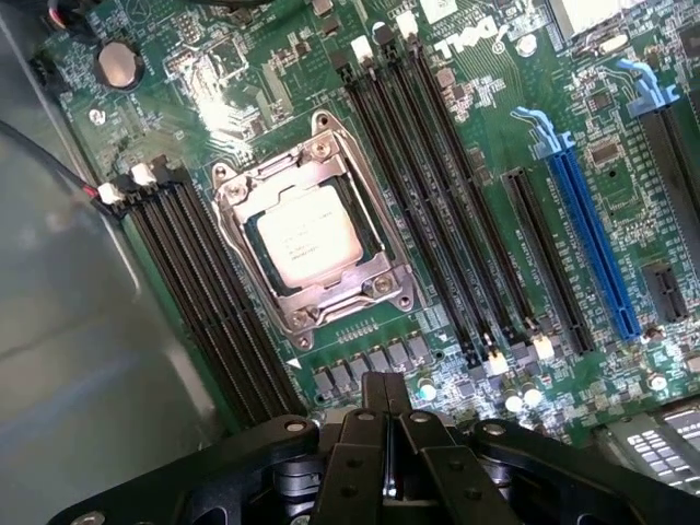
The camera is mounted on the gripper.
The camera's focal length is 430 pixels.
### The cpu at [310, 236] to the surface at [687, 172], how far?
~16.1 centimeters

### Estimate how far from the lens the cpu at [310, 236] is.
Somewhere near 20.4 centimeters.

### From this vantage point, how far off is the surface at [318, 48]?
About 19.5 centimeters from the camera.

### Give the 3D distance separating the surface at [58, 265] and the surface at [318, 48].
Just about 14.9 centimeters.

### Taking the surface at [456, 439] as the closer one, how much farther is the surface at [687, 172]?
Estimated 6.9 centimeters.

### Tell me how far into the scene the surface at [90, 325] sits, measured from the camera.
18.6 centimeters from the camera.

